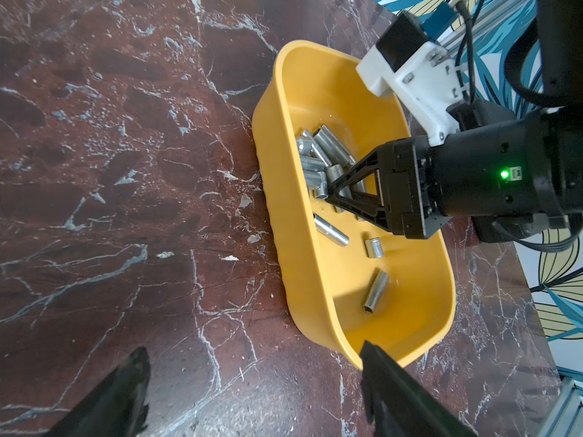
What left-right shift would put the TCP in line with the thin socket located at <379, 284>? Use centimeters. Round it. Answer in JSON. Count right as positive.
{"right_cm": 13}
What is the forward (approach-axis) distance from the jaw tips to the thin socket located at <379, 284>? Use centimeters. Round it. Answer in JSON.
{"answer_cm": 14}
